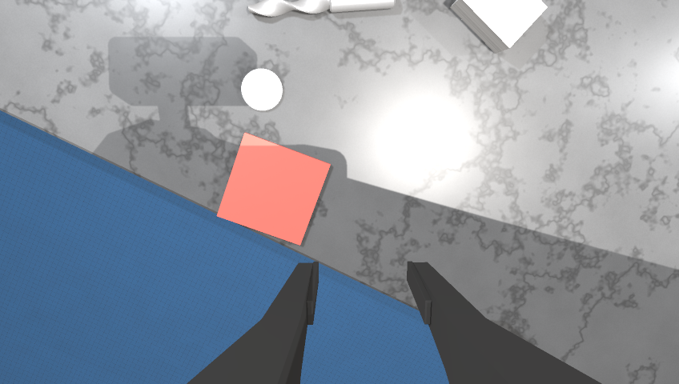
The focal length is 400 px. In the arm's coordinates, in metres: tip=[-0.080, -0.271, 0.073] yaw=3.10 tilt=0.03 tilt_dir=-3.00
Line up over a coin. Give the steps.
Coin: pixel (262, 90)
Where the gripper would land: (350, 213)
Gap right in the picture ≈ -0.053 m
Gap up in the picture ≈ 0.078 m
Picture right, in the arm's axes = (cos(yaw), sin(yaw)) = (cos(3.10), sin(3.10)) = (-0.999, 0.042)
Picture up, in the arm's axes = (-sin(yaw), cos(yaw)) = (-0.042, -0.999)
Move = gap right * picture right + gap up * picture up = -0.053 * (-0.999, 0.042) + 0.078 * (-0.042, -0.999) = (0.050, -0.080) m
New position = tip + move = (-0.080, -0.271) + (0.050, -0.080) = (-0.030, -0.351) m
Distance to move = sqrt(0.050^2 + (-0.080)^2) = 0.094 m
Lined up before the move (within 0.02 m)? 0.094 >= 0.02, so no
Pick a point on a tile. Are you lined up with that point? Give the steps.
Tile: pixel (272, 189)
Where the gripper would land: (350, 213)
Gap right in the picture ≈ -0.050 m
Gap up in the picture ≈ 0.017 m
Picture right, in the arm's axes = (cos(yaw), sin(yaw)) = (cos(3.10), sin(3.10)) = (-0.999, 0.042)
Picture up, in the arm's axes = (-sin(yaw), cos(yaw)) = (-0.042, -0.999)
Move = gap right * picture right + gap up * picture up = -0.050 * (-0.999, 0.042) + 0.017 * (-0.042, -0.999) = (0.049, -0.019) m
New position = tip + move = (-0.080, -0.271) + (0.049, -0.019) = (-0.031, -0.290) m
Distance to move = sqrt(0.049^2 + (-0.019)^2) = 0.053 m
Lined up (within 0.02 m)? 0.053 >= 0.02, so no
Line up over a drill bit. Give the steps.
Drill bit: pixel (317, 6)
Where the gripper would land: (350, 213)
Gap right in the picture ≈ -0.019 m
Gap up in the picture ≈ 0.124 m
Picture right, in the arm's axes = (cos(yaw), sin(yaw)) = (cos(3.10), sin(3.10)) = (-0.999, 0.042)
Picture up, in the arm's axes = (-sin(yaw), cos(yaw)) = (-0.042, -0.999)
Move = gap right * picture right + gap up * picture up = -0.019 * (-0.999, 0.042) + 0.124 * (-0.042, -0.999) = (0.014, -0.125) m
New position = tip + move = (-0.080, -0.271) + (0.014, -0.125) = (-0.066, -0.396) m
Distance to move = sqrt(0.014^2 + (-0.125)^2) = 0.126 m
Lined up before the move (within 0.02 m)? 0.126 >= 0.02, so no
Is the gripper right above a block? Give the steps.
Block: pixel (499, 19)
Where the gripper would land: (350, 213)
Gap right in the picture ≈ 0.081 m
Gap up in the picture ≈ 0.113 m
Picture right, in the arm's axes = (cos(yaw), sin(yaw)) = (cos(3.10), sin(3.10)) = (-0.999, 0.042)
Picture up, in the arm's axes = (-sin(yaw), cos(yaw)) = (-0.042, -0.999)
Move = gap right * picture right + gap up * picture up = 0.081 * (-0.999, 0.042) + 0.113 * (-0.042, -0.999) = (-0.086, -0.109) m
New position = tip + move = (-0.080, -0.271) + (-0.086, -0.109) = (-0.166, -0.380) m
Distance to move = sqrt((-0.086)^2 + (-0.109)^2) = 0.139 m
Lined up (within 0.02 m)? 0.139 >= 0.02, so no
